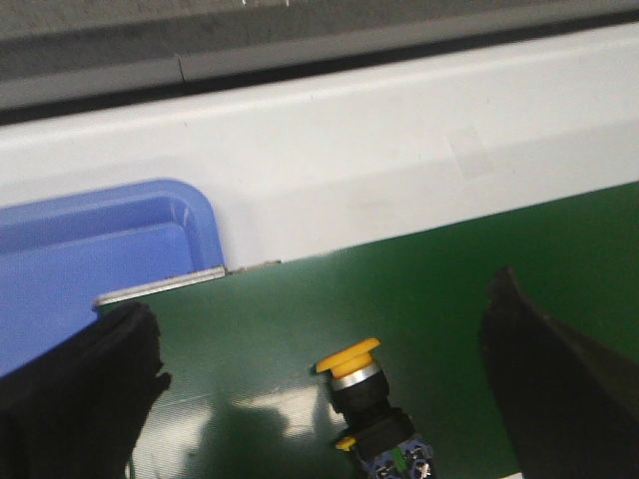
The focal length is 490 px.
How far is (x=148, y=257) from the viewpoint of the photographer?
35.5cm

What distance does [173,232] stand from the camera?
0.364 metres

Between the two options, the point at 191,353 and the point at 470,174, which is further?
the point at 470,174

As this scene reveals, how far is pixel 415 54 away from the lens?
0.453 metres

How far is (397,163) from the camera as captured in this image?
41.3 cm

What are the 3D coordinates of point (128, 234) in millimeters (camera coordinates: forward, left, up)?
(359, 140, -12)

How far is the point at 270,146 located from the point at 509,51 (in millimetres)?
254

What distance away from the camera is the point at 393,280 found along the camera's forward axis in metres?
0.305

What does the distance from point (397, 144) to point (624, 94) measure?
233 mm

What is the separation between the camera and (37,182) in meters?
0.367

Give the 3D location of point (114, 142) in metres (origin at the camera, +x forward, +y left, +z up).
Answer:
(0.386, 0.162, 0.059)

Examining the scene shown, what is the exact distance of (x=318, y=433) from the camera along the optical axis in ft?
0.885

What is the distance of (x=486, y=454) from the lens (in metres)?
0.276

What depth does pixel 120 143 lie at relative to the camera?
15.23 inches

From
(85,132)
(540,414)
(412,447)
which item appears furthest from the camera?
(85,132)

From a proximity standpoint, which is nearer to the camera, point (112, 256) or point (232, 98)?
point (112, 256)

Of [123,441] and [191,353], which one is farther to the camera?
[191,353]

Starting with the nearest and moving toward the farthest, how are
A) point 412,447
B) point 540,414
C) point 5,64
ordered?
point 540,414
point 412,447
point 5,64

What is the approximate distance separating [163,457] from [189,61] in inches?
10.58

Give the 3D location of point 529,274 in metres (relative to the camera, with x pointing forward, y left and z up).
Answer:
(0.316, -0.134, -0.037)

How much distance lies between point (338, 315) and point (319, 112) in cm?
20.0

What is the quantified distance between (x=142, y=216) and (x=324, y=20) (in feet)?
0.642

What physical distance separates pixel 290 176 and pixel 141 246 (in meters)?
0.126
